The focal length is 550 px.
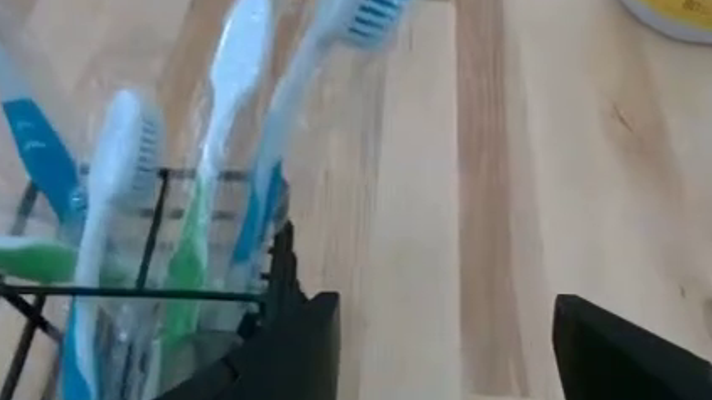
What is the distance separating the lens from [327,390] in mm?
92

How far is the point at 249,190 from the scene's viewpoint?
0.529 feet

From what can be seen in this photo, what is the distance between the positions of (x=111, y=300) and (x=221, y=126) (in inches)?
2.20

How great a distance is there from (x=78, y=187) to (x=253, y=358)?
106mm

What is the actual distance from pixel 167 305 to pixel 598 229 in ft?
0.733

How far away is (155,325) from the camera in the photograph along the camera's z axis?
5.98 inches

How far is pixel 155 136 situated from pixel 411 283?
0.142 meters

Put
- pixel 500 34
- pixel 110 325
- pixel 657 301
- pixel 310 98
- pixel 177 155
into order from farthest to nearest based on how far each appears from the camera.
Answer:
pixel 500 34
pixel 310 98
pixel 177 155
pixel 657 301
pixel 110 325

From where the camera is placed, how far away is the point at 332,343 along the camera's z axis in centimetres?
9.6

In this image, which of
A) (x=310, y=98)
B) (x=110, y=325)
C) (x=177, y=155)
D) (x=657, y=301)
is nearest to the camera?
(x=110, y=325)

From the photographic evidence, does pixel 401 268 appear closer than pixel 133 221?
No

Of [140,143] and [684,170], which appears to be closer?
[140,143]

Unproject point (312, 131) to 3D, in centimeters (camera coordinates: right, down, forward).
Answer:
(-2.4, -3.8, 31.2)

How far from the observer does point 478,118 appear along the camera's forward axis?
0.323 meters

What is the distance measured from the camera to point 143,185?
0.516 ft

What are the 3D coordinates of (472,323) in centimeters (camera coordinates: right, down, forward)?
(5.5, 5.8, 25.1)

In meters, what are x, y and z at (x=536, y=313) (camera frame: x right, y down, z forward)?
(0.087, 0.055, 0.254)

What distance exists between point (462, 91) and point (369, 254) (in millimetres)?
129

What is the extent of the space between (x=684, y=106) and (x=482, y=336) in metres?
0.215

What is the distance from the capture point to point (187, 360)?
0.149 metres

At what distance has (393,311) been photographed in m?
0.253

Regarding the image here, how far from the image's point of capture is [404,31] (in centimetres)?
36.5
